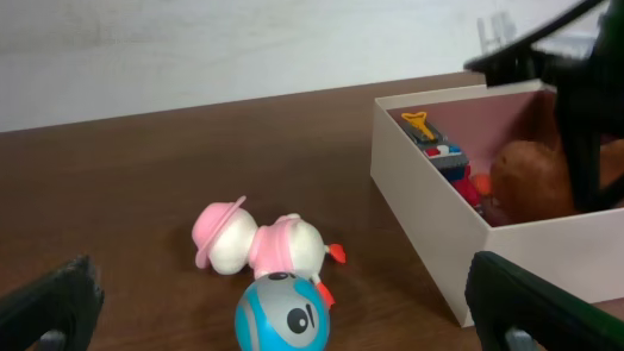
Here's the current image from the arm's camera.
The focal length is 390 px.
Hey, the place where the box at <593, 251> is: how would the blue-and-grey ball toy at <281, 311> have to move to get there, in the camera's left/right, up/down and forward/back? 19 cm right, 3 cm up, 2 cm forward
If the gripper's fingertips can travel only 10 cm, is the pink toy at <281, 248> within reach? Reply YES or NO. NO
